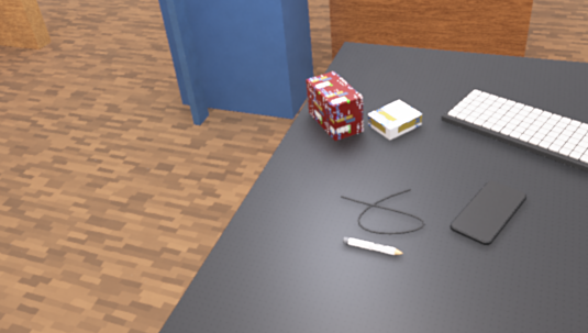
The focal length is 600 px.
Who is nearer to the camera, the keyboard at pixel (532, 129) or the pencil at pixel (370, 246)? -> pencil
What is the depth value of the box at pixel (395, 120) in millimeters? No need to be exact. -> 1209
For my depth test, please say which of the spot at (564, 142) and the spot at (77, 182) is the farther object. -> spot at (77, 182)
